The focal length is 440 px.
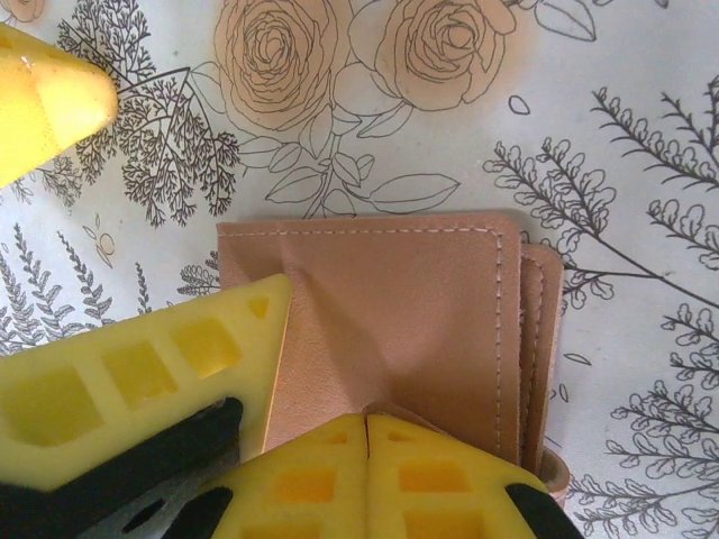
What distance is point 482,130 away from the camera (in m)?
0.087

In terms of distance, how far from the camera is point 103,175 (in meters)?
0.142

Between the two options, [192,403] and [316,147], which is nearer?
[192,403]

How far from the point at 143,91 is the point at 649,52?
0.413 ft

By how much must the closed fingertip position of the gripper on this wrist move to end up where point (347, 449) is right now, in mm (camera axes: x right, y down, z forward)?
(-4, -5, -19)

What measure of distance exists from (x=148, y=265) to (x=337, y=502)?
108 mm

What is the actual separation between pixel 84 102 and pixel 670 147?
0.146 meters

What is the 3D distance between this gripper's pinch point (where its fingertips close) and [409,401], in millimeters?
12

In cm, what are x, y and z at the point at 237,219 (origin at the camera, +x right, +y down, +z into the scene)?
(-3.4, -1.4, 12.0)

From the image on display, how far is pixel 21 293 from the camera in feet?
0.591

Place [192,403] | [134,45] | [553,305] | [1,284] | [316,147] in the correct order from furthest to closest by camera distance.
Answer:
[1,284] > [134,45] > [316,147] > [553,305] > [192,403]

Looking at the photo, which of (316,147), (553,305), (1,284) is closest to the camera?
(553,305)

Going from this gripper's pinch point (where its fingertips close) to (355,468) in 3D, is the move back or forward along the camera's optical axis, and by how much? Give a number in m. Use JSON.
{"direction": "back", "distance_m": 0.025}

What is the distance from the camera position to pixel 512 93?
0.273ft

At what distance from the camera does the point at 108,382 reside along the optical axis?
0.060 meters

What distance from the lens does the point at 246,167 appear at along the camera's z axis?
0.115 metres

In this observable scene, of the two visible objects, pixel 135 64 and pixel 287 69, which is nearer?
pixel 287 69

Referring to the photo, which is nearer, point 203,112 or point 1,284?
point 203,112

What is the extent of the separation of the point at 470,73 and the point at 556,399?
0.224 feet

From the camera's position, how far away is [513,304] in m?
0.083

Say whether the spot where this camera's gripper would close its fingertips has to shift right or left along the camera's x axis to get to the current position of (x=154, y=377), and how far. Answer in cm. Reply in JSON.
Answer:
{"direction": "left", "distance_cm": 3.2}

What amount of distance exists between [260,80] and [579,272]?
0.281ft

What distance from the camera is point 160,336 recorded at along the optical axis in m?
0.069

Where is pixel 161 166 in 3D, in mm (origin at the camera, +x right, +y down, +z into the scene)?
(-60, -30, 129)

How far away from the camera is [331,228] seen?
9.6cm

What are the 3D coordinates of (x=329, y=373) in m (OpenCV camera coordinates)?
(-0.008, 0.025, 0.105)

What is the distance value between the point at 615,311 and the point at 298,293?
0.216 feet
